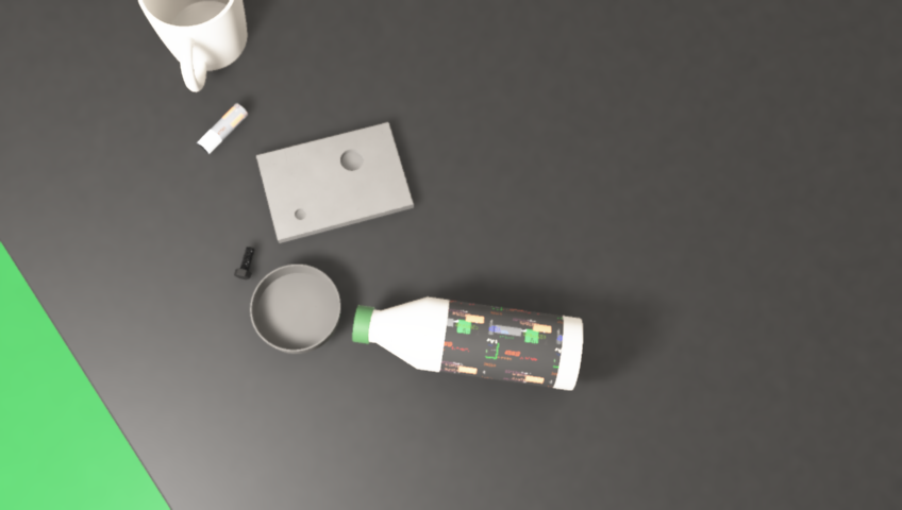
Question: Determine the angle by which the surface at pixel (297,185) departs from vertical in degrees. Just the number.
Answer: 90

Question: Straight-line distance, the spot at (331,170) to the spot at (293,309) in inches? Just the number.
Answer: 5.1

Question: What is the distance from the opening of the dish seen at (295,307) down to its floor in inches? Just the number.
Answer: 0.7

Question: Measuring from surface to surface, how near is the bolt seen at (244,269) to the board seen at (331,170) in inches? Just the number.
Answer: 0.8

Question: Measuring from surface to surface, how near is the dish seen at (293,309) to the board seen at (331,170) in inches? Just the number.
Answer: 1.1

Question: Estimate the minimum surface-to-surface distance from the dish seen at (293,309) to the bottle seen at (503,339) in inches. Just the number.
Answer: 0.6

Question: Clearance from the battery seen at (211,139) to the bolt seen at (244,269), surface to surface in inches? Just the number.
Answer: 3.7

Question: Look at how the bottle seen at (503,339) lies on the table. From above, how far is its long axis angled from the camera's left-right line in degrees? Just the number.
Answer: 8

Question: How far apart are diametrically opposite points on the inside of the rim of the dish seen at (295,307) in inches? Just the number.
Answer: 2.8

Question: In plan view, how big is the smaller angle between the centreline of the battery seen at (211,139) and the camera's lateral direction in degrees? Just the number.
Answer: 51

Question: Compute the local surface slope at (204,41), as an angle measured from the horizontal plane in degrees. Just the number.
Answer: 87

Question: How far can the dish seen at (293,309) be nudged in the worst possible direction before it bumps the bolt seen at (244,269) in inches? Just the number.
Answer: 0.6

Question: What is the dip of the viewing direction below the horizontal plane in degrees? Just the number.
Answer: 73

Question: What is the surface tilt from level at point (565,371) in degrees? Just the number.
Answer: 42

